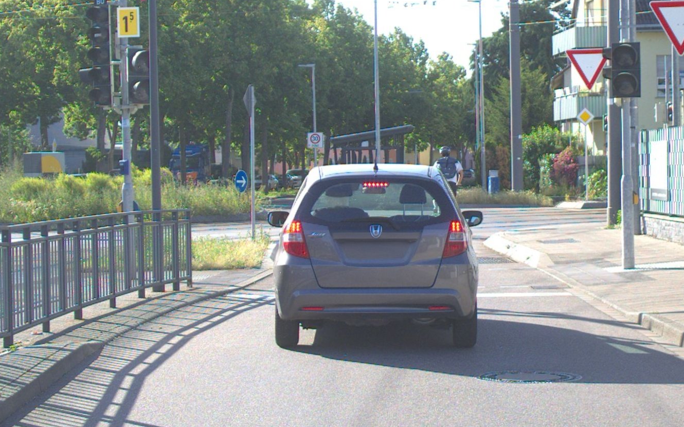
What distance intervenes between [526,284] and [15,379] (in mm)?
12366

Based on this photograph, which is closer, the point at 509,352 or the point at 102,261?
the point at 509,352

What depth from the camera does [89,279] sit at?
16691 millimetres

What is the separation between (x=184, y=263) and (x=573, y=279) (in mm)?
5467

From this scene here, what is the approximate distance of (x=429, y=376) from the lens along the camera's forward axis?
13.0m

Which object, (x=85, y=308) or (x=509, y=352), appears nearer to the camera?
(x=509, y=352)

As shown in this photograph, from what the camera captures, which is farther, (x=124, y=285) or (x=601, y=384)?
(x=124, y=285)

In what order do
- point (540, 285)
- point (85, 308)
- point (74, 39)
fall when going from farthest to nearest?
point (74, 39), point (540, 285), point (85, 308)

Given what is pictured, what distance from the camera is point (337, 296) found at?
1363 centimetres

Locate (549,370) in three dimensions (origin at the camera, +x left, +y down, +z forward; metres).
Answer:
(-1.54, 1.16, 13.05)

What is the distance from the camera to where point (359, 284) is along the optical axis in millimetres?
13667

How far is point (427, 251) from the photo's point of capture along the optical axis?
13502 mm

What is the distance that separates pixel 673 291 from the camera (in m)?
20.0

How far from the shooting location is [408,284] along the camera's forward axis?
539 inches

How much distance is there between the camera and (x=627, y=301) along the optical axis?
1920 centimetres

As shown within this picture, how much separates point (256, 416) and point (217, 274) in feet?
45.2

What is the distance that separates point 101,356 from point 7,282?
0.94m

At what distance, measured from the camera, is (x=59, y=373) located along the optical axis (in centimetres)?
1211

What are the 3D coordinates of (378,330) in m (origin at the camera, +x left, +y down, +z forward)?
(-0.29, 0.92, 13.95)

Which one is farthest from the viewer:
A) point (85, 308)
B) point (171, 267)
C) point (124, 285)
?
point (171, 267)

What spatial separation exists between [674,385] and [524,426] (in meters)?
2.33

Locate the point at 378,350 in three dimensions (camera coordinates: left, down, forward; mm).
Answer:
(-303, 1137, 14690)

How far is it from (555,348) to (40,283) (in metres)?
4.34
